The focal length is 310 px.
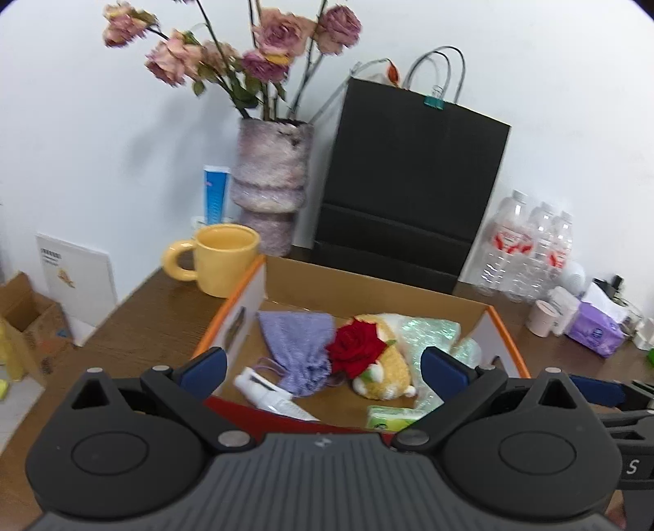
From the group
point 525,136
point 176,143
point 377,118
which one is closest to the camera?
point 377,118

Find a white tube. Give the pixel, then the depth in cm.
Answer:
[266, 390], 26.7 cm

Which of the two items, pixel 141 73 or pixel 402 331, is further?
pixel 141 73

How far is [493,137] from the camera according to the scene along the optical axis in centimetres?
36.7

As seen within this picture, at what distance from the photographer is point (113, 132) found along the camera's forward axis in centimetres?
55.0

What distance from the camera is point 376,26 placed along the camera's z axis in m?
0.408

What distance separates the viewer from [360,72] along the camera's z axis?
45.0 centimetres

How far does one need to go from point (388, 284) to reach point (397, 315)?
0.180 ft

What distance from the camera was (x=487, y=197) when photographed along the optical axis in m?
0.408

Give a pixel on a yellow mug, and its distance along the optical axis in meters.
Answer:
(223, 259), 0.390 meters

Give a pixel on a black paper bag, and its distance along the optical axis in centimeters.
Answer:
[409,184], 42.8 centimeters

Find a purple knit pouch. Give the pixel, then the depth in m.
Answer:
(301,343), 0.334 m

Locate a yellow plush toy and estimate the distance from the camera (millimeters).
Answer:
(386, 374), 282 millimeters

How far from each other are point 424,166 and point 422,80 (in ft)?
0.637

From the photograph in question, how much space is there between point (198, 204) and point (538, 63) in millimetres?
787

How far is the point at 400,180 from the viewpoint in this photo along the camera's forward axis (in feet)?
1.404

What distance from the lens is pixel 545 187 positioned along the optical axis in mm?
499

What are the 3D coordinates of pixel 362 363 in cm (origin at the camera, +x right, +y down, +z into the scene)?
(3.5, 8.2, 27.5)

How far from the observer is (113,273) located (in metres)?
0.746

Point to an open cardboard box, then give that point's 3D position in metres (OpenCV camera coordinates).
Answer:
(368,286), at (0.057, 0.016, 0.401)

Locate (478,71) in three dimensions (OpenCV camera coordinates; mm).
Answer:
(284, -376, 420)

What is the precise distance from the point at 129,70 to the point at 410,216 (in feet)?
2.286

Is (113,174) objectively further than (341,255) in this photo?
Yes
